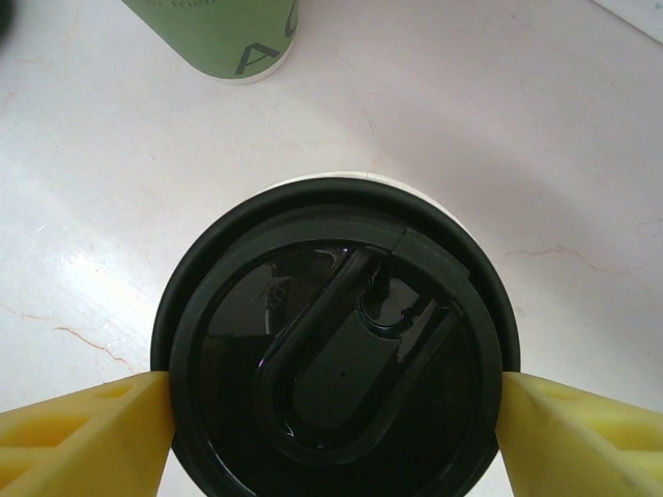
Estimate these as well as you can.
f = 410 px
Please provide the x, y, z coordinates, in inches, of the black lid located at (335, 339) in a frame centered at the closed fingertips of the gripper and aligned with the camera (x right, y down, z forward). (0.0, -0.6, -0.4)
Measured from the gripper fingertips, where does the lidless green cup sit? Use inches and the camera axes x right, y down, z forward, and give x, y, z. (-1.5, -4.5, 2.6)
